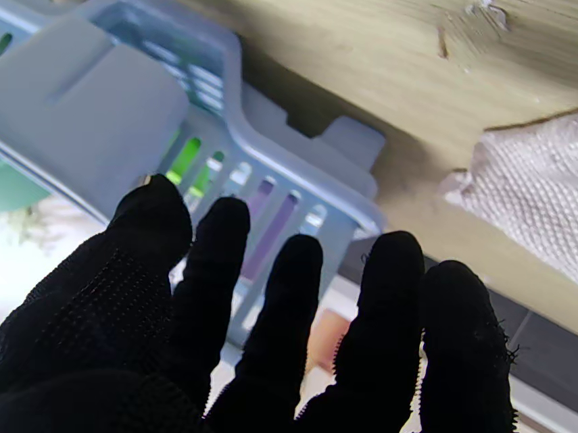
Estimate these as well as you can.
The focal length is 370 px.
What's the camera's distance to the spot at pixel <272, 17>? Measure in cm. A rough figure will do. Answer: 22
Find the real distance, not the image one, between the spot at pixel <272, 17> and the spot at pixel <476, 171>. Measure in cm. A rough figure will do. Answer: 15
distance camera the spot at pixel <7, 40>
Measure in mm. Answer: 271
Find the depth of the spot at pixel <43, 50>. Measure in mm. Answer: 209
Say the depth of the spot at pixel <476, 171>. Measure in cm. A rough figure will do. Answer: 24
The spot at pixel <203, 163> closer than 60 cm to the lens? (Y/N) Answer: Y
